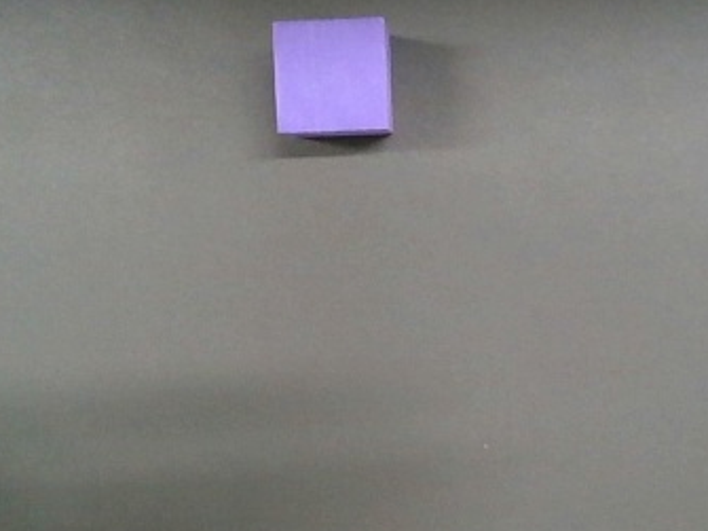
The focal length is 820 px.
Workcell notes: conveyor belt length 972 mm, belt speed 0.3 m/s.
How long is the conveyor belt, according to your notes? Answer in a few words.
972 mm
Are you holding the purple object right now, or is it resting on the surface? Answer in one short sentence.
It is resting on the grey surface.
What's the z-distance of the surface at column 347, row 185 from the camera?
516 mm.
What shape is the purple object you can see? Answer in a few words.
A cube
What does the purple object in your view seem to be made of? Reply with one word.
Wood
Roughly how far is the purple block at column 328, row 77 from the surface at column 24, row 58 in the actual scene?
208 mm.
